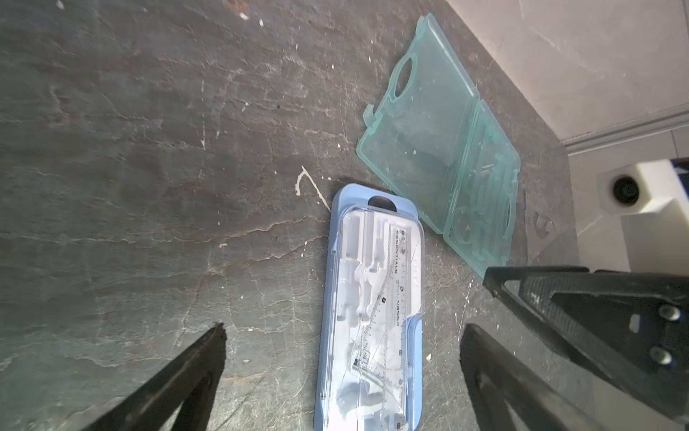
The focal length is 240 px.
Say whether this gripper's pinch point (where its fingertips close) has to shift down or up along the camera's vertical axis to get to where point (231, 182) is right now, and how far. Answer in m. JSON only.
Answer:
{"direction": "up", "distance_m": 0.067}

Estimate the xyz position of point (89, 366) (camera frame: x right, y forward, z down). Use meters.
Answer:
(-0.133, 0.126, 0.079)

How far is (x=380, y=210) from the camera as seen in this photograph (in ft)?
0.73

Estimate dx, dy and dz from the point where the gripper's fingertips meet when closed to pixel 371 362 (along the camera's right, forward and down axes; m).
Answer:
(0.023, 0.107, 0.072)

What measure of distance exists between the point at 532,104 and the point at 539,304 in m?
0.64

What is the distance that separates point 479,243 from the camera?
0.35m

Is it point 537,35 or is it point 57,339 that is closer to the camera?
point 57,339

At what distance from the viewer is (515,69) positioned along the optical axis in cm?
52.2

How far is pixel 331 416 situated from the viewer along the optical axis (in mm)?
181

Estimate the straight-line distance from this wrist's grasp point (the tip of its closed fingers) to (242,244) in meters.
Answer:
0.11

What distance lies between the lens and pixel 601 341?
0.426ft

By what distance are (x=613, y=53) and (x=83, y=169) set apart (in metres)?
0.81

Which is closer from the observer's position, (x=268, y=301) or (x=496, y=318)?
(x=268, y=301)

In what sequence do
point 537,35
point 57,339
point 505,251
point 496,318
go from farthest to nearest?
point 537,35 → point 505,251 → point 496,318 → point 57,339

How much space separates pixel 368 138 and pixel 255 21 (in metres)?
0.14

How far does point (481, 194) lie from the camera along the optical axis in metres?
0.38

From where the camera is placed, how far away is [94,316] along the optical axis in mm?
130

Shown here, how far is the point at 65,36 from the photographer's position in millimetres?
140

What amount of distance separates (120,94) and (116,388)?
0.16m

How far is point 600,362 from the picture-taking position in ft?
0.43

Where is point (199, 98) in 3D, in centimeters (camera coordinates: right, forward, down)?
(-10.4, 17.4, -7.3)

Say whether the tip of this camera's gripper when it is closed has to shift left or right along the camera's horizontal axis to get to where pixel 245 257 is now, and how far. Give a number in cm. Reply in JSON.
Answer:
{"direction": "left", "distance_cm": 7.1}

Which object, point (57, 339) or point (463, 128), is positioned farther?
point (463, 128)

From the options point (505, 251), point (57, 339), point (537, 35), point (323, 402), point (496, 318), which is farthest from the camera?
point (537, 35)

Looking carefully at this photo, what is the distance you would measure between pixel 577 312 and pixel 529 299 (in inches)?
0.98

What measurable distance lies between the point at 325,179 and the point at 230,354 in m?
0.14

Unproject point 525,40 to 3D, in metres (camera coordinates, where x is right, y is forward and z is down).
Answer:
(0.358, 0.474, -0.306)
